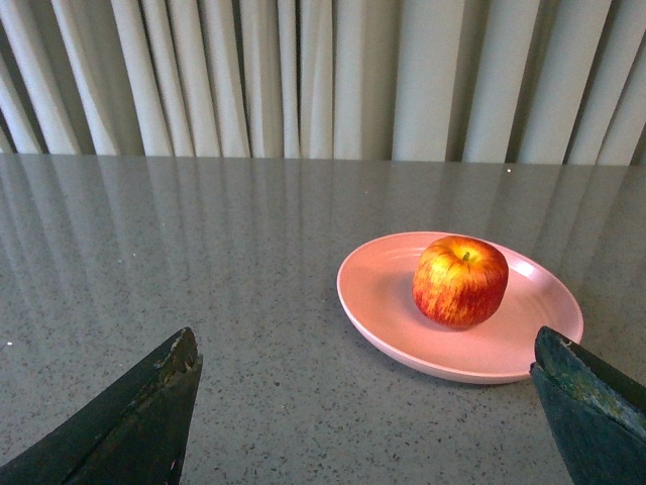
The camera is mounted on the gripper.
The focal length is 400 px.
> How far forward, along the gripper's axis, is the plate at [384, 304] from the tips of the jaws in cm?
20.3
> Does the TCP fall short of the apple after 10 cm along its heading? Reply YES or NO.
YES.
> Is the apple further left than the gripper is? Reply YES or NO.
NO.
> Quick one: is the plate leftward of the tool tip? Reply YES or NO.
NO.
